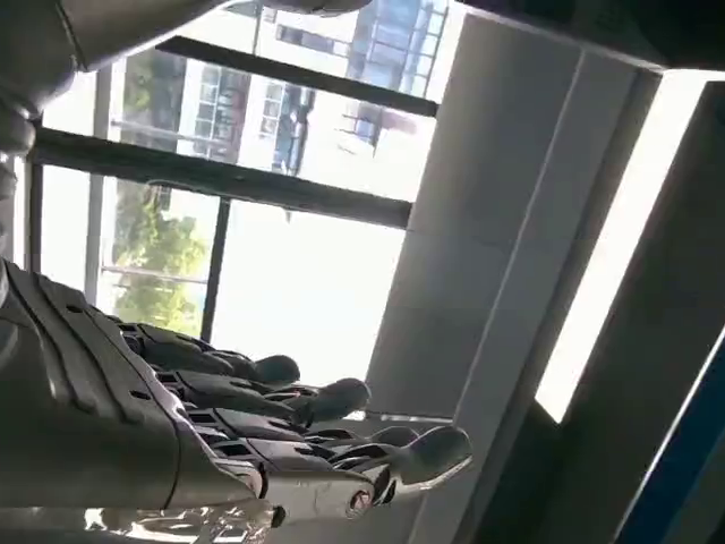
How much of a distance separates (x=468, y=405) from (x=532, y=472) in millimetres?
436

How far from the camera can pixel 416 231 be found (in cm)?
211.9

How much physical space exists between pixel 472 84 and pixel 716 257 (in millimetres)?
1049

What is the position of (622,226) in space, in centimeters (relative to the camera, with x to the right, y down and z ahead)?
(73.9, -13.0, 141.6)

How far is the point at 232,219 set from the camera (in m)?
2.194

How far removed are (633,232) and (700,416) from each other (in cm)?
49.6

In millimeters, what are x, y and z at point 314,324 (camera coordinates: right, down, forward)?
(-240, 261, 2420)

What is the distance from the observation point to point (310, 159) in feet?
7.295

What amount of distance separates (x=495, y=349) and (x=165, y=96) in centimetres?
186.0

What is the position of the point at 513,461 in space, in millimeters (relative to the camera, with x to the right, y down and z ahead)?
(724, 913, 2362)

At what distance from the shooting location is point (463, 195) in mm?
2081

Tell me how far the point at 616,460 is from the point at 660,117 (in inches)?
53.72

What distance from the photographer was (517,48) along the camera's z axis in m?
1.888

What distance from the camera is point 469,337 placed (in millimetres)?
2334

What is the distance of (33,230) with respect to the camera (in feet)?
6.202

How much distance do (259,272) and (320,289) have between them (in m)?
0.297

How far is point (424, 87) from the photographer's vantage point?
219.1 cm

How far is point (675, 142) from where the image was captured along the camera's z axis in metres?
1.293
